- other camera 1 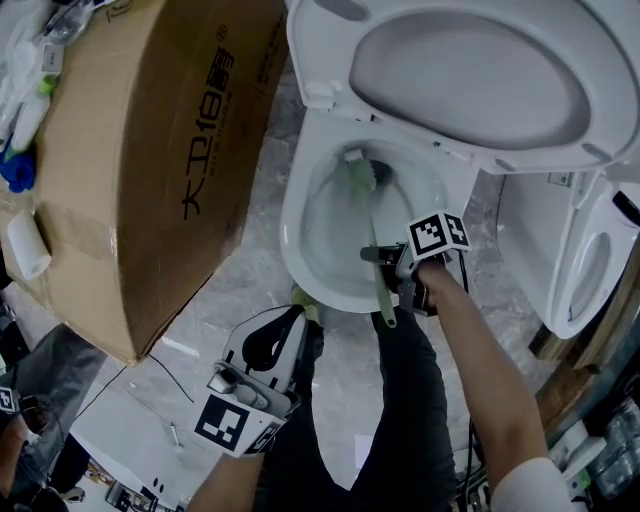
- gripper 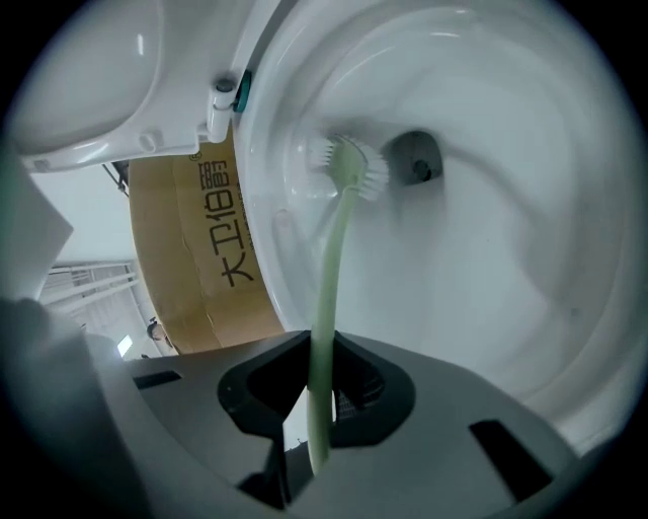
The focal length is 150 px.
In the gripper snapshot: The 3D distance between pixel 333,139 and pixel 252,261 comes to 353 mm.
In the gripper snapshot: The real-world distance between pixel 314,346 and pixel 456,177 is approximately 241 mm.
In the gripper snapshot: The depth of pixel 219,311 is 353 mm.
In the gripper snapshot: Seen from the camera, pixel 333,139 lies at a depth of 167 mm.
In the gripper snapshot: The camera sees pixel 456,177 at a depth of 143 mm.
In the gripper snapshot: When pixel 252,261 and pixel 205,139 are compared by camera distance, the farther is pixel 252,261.
